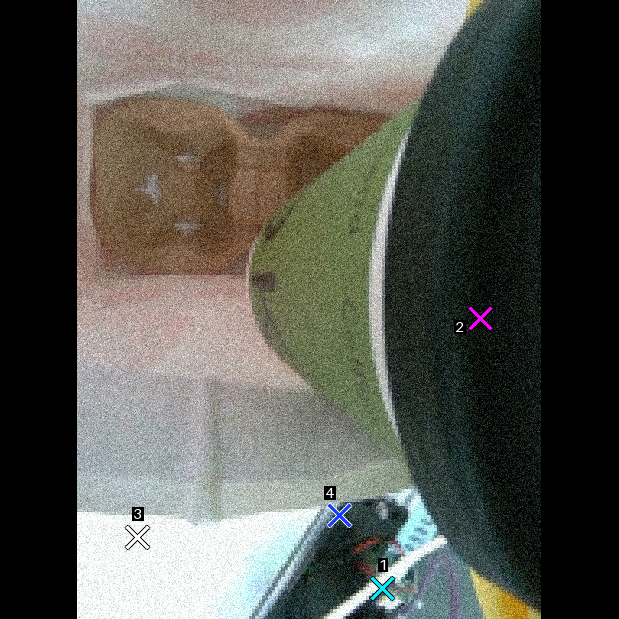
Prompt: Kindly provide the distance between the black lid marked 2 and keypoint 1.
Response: about 42.4 cm

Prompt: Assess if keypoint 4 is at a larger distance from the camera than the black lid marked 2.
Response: yes

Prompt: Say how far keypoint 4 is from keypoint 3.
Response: about 18.3 cm

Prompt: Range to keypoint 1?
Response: about 38.5 cm

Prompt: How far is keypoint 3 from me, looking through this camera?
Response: about 36.0 cm

